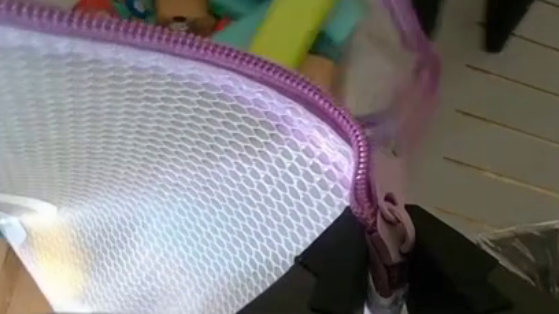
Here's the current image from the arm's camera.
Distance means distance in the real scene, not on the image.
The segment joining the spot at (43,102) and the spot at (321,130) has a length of 0.08 m.
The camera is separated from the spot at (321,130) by 0.12 m.
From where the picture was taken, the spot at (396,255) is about 0.09 m away.
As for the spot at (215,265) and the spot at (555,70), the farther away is the spot at (555,70).
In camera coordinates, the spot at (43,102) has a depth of 0.14 m.
